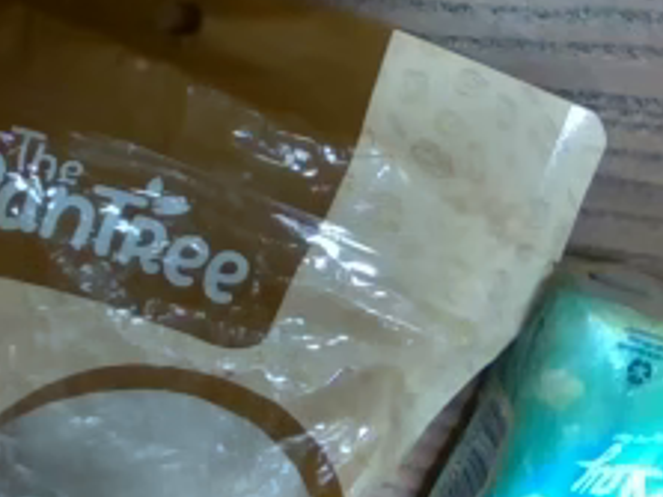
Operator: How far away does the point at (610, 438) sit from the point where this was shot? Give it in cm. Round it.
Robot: 17 cm.
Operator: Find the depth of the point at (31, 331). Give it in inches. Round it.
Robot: The depth is 7 in.
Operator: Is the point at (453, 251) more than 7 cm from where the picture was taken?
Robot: Yep.
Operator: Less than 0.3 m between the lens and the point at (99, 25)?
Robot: Yep.
